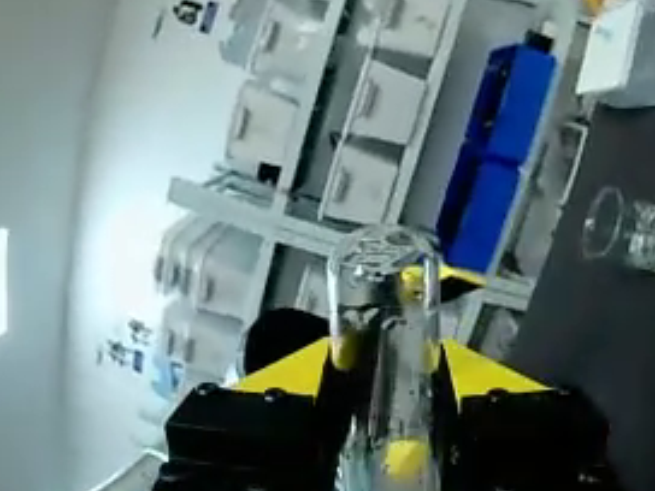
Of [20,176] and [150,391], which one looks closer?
[20,176]

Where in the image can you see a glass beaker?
(644, 229)

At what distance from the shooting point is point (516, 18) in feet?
6.67

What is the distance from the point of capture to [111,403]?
10.033 feet

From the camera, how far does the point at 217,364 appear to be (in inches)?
86.58

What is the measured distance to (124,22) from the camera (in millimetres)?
2359

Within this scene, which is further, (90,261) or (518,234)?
(90,261)

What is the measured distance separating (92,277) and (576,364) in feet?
9.28

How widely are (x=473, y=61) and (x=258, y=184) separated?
1.12 m

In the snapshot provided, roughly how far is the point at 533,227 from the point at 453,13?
0.99 metres

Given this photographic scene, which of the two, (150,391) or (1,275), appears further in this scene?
(150,391)

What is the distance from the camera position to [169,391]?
2.92m

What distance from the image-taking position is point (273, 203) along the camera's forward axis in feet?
6.76

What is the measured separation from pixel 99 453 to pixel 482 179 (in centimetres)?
324.4

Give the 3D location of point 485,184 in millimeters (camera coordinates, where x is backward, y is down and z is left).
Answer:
(-1719, -210, -553)

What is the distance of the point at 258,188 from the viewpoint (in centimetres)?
221.1

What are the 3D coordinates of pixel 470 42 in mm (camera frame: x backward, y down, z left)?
(-2106, -916, -643)

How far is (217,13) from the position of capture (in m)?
2.27
